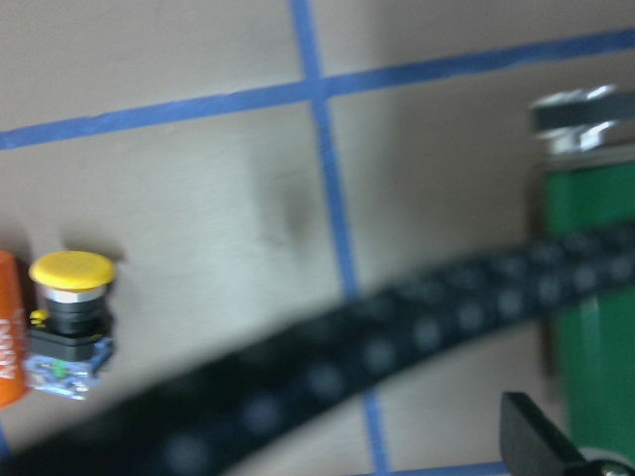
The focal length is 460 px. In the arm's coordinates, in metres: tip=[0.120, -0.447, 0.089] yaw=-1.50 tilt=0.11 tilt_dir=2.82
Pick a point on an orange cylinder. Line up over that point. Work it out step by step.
Orange cylinder: at (12, 307)
Going straight down, the gripper lands at: (350, 303)
Offset right in the picture ≈ -0.185 m
Offset up in the picture ≈ 0.005 m
Picture right, in the arm's axes = (cos(yaw), sin(yaw)) = (cos(-1.50), sin(-1.50)) = (0.071, -0.997)
Picture up, in the arm's axes = (-sin(yaw), cos(yaw)) = (0.997, 0.071)
Move = offset right × picture right + offset up × picture up = -0.185 × (0.071, -0.997) + 0.005 × (0.997, 0.071) = (-0.008, 0.185) m
Goal = tip + move = (0.120, -0.447) + (-0.008, 0.185) = (0.112, -0.262) m
Distance to move = √((-0.008)² + 0.185²) = 0.185 m
Lined up already (within 0.02 m)? 0.185 ≥ 0.02, so no
